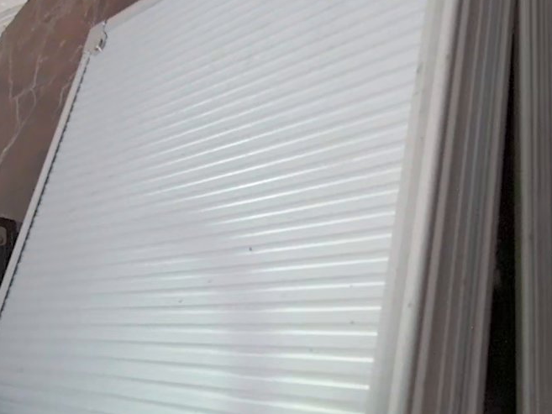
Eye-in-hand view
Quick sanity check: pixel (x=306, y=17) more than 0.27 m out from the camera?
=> Nope.
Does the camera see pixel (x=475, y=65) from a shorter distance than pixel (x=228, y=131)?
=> Yep.
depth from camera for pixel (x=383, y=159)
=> About 0.131 m.
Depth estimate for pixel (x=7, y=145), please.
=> About 0.517 m.
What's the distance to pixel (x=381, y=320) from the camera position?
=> About 0.112 m.
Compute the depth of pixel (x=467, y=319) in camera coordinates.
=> About 0.117 m.
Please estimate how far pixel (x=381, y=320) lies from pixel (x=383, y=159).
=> About 0.037 m.
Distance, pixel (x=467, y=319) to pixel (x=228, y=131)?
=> About 0.094 m.
